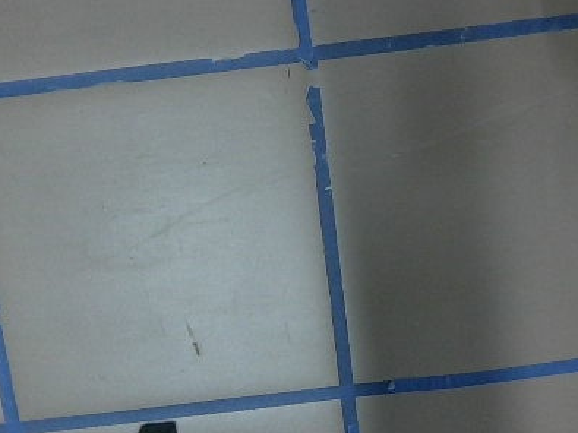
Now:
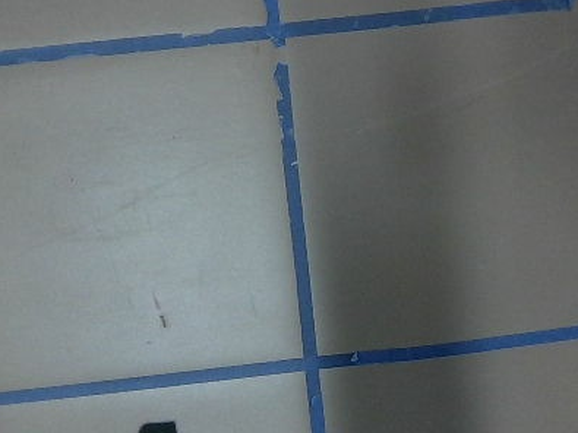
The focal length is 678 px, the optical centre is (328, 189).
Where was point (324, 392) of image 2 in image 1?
[360, 421]
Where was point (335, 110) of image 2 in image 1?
[369, 133]
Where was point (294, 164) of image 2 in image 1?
[328, 189]
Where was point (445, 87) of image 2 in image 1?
[483, 107]
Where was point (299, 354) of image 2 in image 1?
[334, 382]
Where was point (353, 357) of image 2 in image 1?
[389, 385]
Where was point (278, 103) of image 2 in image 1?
[311, 127]
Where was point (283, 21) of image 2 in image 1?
[314, 43]
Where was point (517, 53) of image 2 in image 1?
[558, 71]
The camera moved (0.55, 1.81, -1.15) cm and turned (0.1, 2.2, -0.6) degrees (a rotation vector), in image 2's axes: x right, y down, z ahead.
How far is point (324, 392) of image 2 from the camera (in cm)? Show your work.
Same point in image 1: (360, 421)
Lens distortion: small
Corrected for the turn = (360, 421) rotated by (-0.1, -2.2, 0.6) degrees = (332, 422)
Disparity in y = 422 - 392 = 30 px
Pixels from centre = 422 - 189 = 233 px
Depth = (focal length × move down - pixels from centre × move ahead) / disparity = (678 × 1.81 - 233 × (-1.15)) / 30 = (1227.18 - (-267.95)) / 30 = 1495.13 / 30 = 49.8 cm
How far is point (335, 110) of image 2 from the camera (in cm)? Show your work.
Same point in image 1: (369, 133)
Lens distortion: small
Corrected for the turn = (369, 133) rotated by (-0.1, -2.2, 0.6) degrees = (343, 135)
Disparity in y = 135 - 110 = 25 px
Pixels from centre = 135 - 189 = -54 px
Depth = (focal length × move down - pixels from centre × move ahead) / disparity = (678 × 1.81 - (-54) × (-1.15)) / 25 = (1227.18 - 62.1) / 25 = 1165.08 / 25 = 46.6 cm
